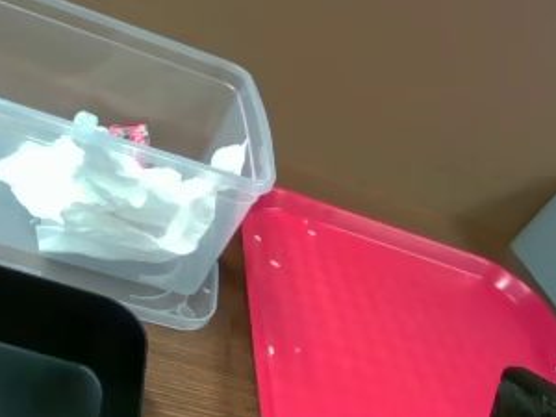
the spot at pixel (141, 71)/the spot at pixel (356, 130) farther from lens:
spot at pixel (356, 130)
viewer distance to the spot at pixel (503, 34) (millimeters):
600
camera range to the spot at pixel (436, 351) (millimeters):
462
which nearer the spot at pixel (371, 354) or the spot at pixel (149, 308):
spot at pixel (149, 308)
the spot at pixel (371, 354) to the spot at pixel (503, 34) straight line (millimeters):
354
